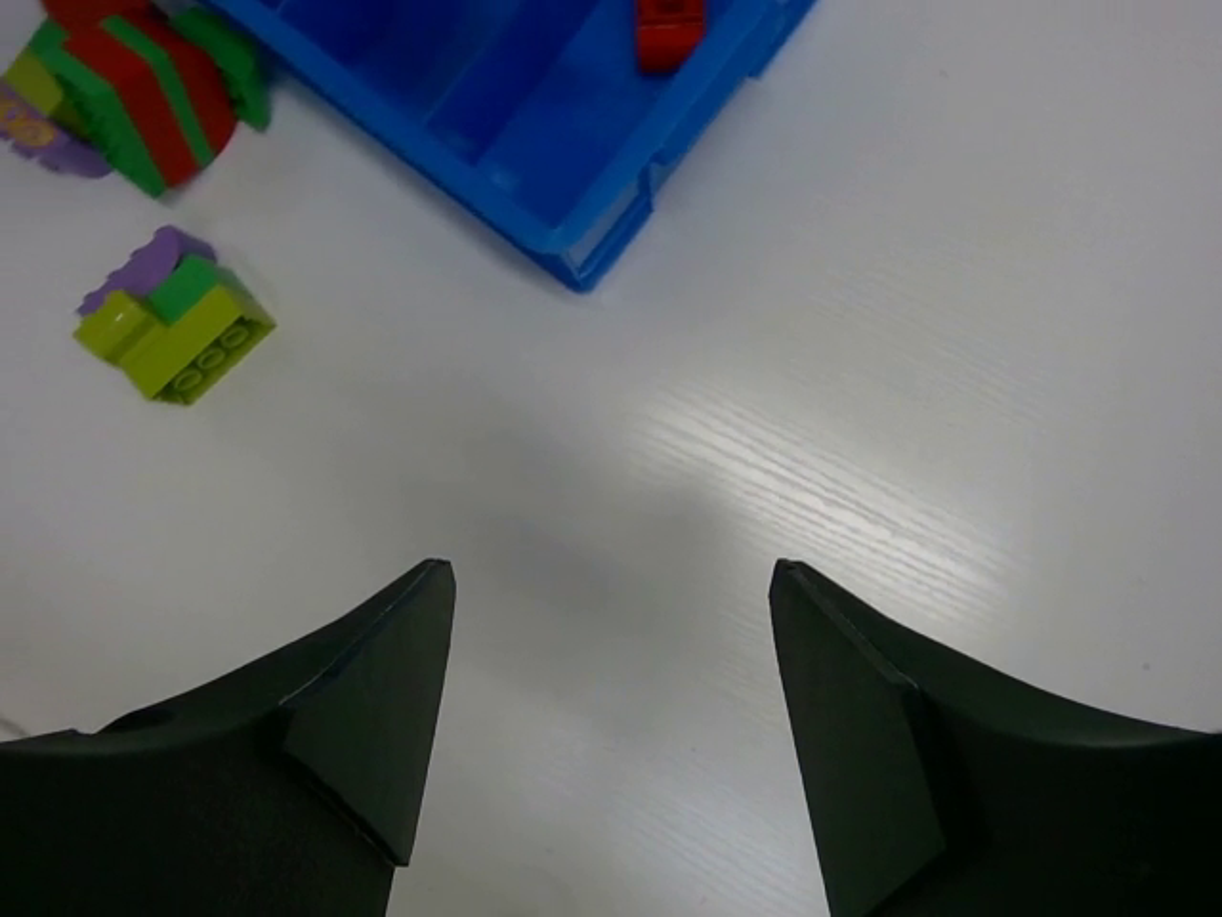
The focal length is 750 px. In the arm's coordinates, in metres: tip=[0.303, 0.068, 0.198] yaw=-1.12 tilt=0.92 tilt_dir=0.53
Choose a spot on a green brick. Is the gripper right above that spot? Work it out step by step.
Green brick: pixel (235, 56)
Where the gripper would land: (658, 539)
Offset right in the image ≈ -0.195 m
Offset up in the image ≈ 0.226 m
Image right, in the arm's axes = (cos(yaw), sin(yaw)) = (cos(-1.12), sin(-1.12)) = (0.436, -0.900)
Image up, in the arm's axes = (-sin(yaw), cos(yaw)) = (0.900, 0.436)
Move = offset right × image right + offset up × image up = -0.195 × (0.436, -0.900) + 0.226 × (0.900, 0.436) = (0.118, 0.274) m
Goal = tip + move = (0.303, 0.068) + (0.118, 0.274) = (0.421, 0.342) m
Length of the move = √(0.118² + 0.274²) = 0.298 m
Lined up (within 0.02 m)? 0.298 ≥ 0.02, so no
